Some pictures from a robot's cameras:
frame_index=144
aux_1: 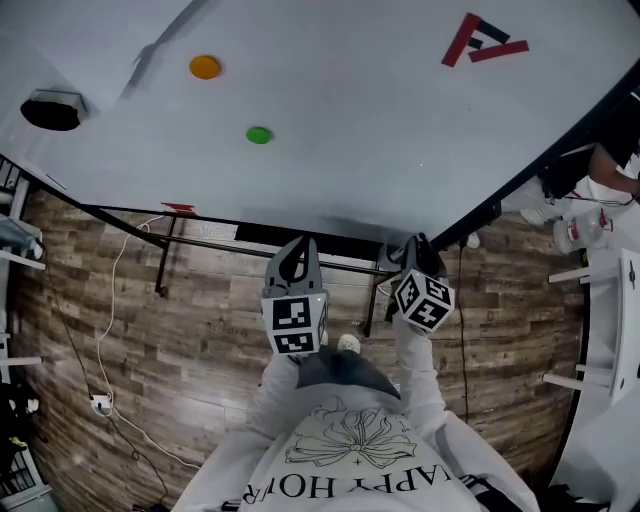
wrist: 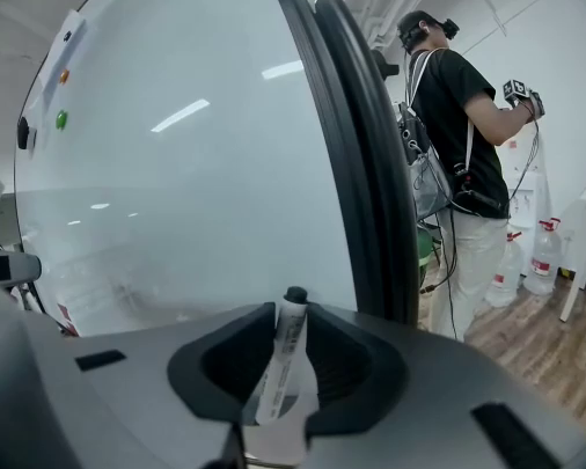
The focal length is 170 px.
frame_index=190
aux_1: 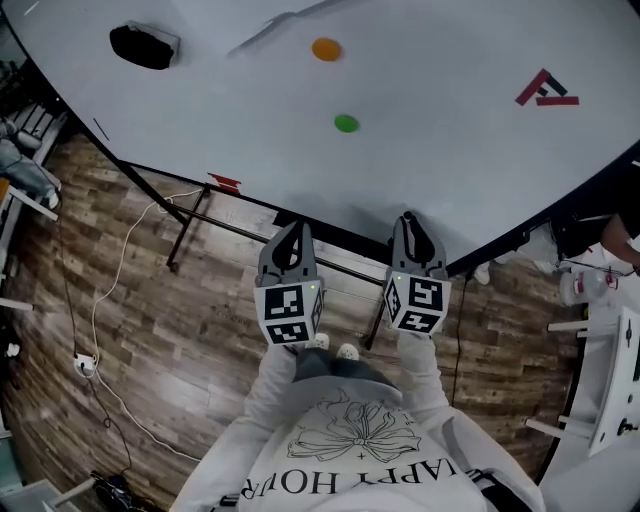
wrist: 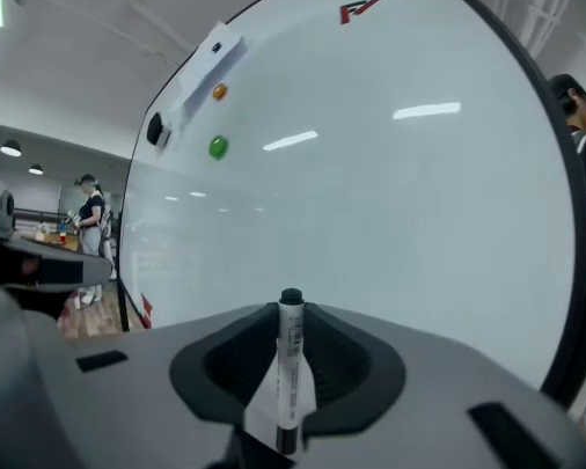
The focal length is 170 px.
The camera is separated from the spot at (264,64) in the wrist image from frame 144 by 3.2 inches.
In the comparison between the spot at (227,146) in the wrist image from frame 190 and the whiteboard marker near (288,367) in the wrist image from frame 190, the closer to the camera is the whiteboard marker near (288,367) in the wrist image from frame 190.
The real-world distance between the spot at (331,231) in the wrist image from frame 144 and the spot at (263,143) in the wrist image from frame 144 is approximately 2.6 inches.
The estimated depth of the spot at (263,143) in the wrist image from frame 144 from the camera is 3.7 inches.
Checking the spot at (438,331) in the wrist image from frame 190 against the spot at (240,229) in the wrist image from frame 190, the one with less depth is the spot at (438,331) in the wrist image from frame 190.
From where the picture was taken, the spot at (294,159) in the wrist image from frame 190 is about 5.7 inches away.
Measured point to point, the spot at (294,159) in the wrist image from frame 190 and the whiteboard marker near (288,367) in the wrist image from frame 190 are 6.3 inches apart.
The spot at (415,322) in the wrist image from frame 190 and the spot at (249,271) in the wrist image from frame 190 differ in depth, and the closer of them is the spot at (415,322) in the wrist image from frame 190.
